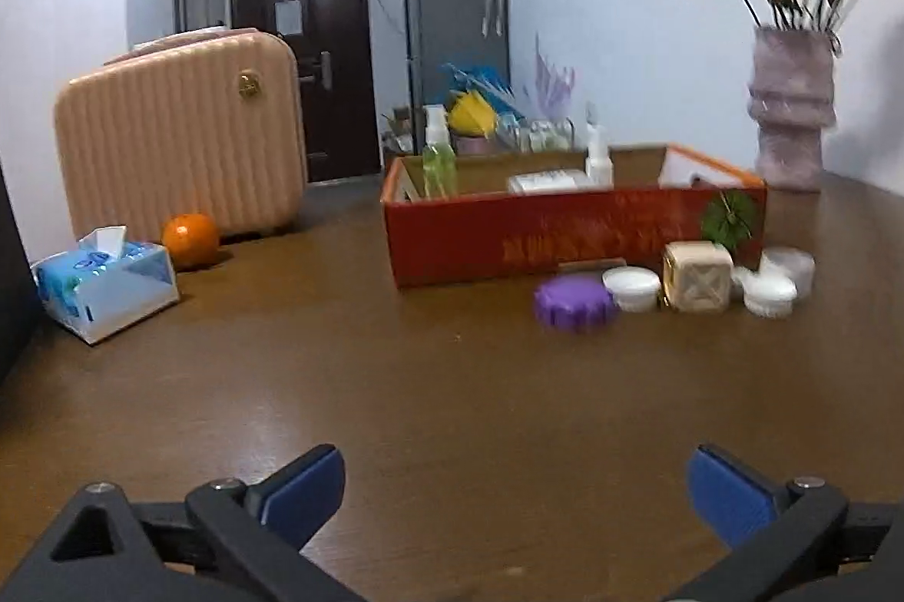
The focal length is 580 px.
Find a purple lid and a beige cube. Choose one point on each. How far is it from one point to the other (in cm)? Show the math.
Purple lid: pixel (574, 304), depth: about 38.2 cm
Beige cube: pixel (697, 277), depth: about 38.8 cm
Offset in the image plane: about 9.0 cm
Depth offset = 38.8 - 38.2 = 0.6 cm
Distance = sqrt(offset in the image plane^2 + depth offset^2) = sqrt(9.0^2 + 0.6^2) = 9.0 cm
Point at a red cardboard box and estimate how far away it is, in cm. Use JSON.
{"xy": [576, 239], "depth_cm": 45.8}
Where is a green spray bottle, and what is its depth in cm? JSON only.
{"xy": [439, 158], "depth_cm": 58.2}
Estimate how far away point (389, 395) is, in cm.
31.6
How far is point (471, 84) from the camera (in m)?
2.722
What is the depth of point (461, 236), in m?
0.442
